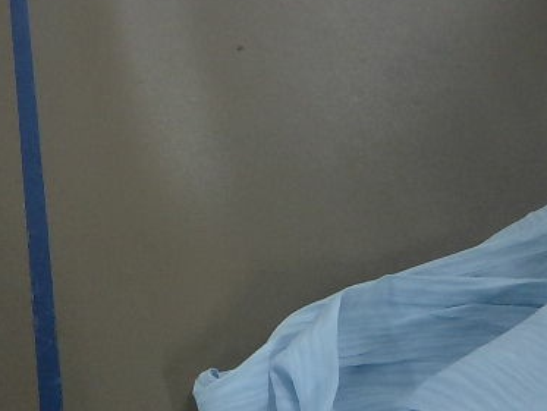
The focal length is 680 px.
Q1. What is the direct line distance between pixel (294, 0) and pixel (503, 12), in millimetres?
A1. Approximately 128 mm.

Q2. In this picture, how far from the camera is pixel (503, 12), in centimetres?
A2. 42.2 cm, roughly.

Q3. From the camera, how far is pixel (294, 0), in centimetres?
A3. It's roughly 40.6 cm from the lens.

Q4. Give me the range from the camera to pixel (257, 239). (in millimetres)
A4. It's 340 mm away.

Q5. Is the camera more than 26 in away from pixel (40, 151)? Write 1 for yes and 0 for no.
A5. 0

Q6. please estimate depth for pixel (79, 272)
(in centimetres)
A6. I'd say 32.2 cm.

